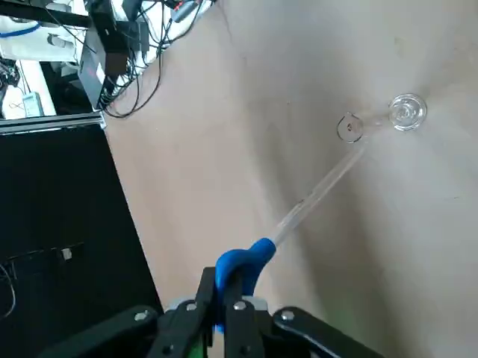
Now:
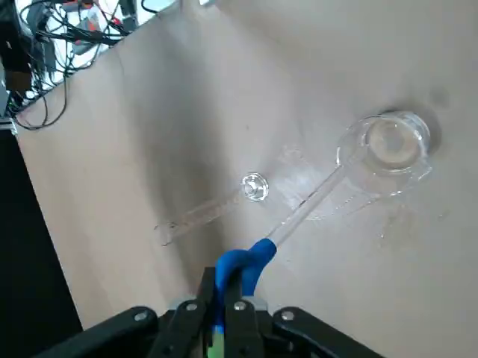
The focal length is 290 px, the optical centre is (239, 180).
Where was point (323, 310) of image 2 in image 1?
out of view
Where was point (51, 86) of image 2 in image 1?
[144, 67]
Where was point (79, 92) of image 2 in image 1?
[174, 64]
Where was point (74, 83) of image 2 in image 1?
[169, 54]
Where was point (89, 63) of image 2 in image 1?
[186, 30]
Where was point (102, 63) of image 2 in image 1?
[203, 23]
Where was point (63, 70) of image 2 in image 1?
[157, 45]
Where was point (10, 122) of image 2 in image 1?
[100, 116]
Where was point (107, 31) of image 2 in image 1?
out of view
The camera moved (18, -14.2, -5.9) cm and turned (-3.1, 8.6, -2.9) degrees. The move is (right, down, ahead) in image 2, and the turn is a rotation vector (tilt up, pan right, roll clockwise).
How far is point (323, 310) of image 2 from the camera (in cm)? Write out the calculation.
Same point in image 1: out of view, so can't triangulate
Depth by eye ≈ 55.4 cm
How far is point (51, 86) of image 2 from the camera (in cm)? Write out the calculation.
Same point in image 1: (144, 67)
Lens distortion: small
Without the rotation = (144, 67) rotated by (3.1, -8.6, 2.9) degrees = (97, 34)
Shift in y = 34 − 86 = -52 px
Pixels from centre = 34 − 180 = -146 px
Depth = (focal length × move down − pixels from centre × move ahead) / shift = (290 × (-14.2) − (-146) × (-5.9)) / (-52) = (-4118 − 861.4) / (-52) = -4979.4 / (-52) = 95.8 cm
